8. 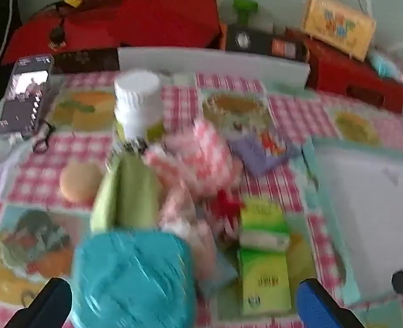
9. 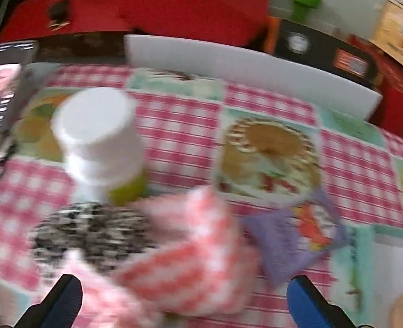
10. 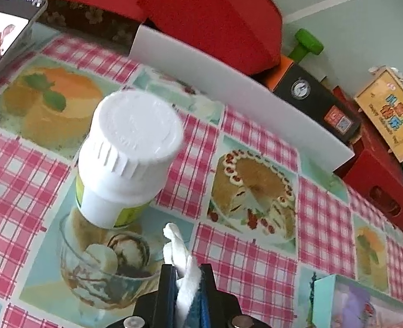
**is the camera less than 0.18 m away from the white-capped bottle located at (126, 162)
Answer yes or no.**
yes

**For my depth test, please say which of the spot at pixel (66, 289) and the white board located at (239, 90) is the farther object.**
the white board located at (239, 90)

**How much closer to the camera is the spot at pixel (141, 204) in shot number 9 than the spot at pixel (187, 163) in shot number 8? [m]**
0.098 m

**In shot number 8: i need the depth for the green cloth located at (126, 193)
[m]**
0.236 m

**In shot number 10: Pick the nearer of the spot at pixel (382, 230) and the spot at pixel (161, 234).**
the spot at pixel (161, 234)

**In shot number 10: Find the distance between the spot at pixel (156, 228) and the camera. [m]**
0.211 m

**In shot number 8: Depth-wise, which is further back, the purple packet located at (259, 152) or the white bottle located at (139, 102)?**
the purple packet

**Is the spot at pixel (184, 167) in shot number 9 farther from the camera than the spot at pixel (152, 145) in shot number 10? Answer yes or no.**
yes

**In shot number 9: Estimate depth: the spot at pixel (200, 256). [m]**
0.166 m

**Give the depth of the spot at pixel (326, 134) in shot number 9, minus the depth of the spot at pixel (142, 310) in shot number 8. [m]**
0.167 m

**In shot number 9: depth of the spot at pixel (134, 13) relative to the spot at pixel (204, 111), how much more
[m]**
0.045 m

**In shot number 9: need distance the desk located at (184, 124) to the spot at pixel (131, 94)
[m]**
0.081 m

